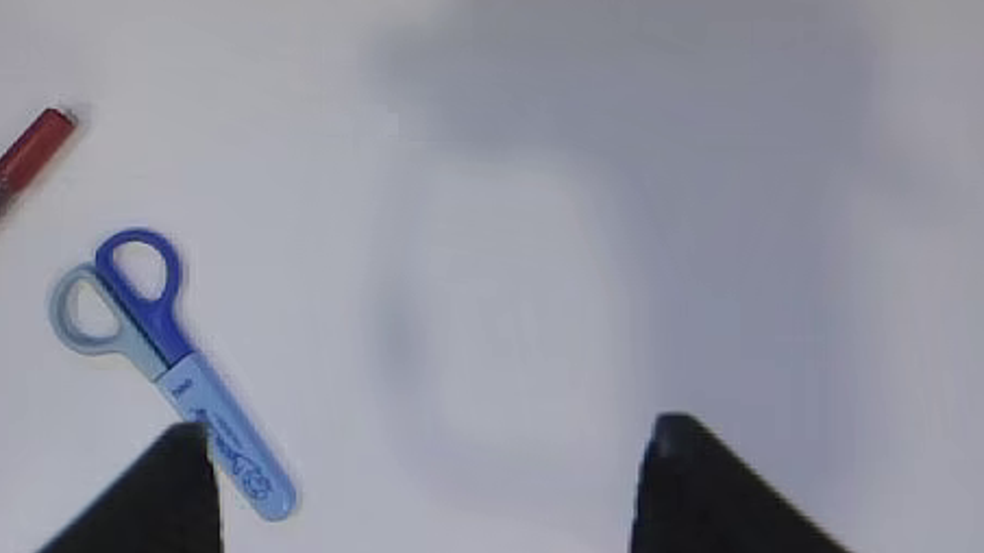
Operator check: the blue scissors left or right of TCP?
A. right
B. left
B. left
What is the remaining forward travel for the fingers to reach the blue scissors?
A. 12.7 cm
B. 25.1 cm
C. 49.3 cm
B. 25.1 cm
